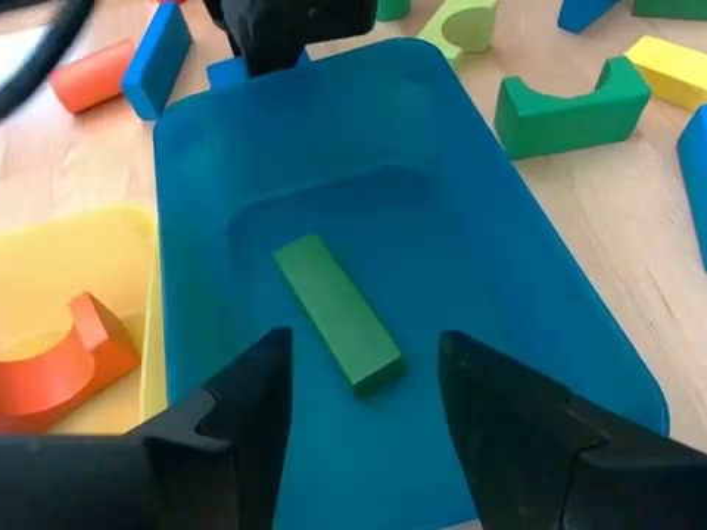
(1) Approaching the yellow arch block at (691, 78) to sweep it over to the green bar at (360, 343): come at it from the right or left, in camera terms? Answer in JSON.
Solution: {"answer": "right"}
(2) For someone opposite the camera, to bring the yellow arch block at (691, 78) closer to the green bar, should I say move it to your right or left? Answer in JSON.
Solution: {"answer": "right"}
